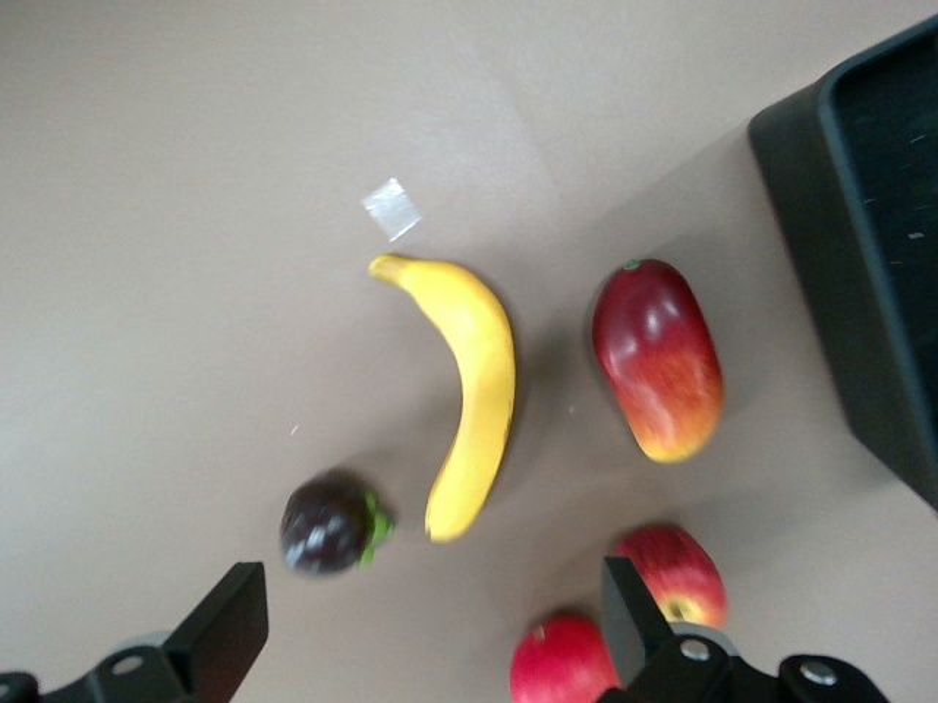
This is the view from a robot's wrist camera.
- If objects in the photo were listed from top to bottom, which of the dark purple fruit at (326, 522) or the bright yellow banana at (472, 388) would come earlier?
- the bright yellow banana
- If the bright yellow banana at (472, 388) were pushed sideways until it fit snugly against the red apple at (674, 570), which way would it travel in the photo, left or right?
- right
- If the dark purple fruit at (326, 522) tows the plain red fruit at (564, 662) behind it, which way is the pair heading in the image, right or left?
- left
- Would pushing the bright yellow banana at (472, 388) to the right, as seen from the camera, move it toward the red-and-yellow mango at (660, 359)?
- yes
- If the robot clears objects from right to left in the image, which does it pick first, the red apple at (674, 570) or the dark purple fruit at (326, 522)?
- the red apple
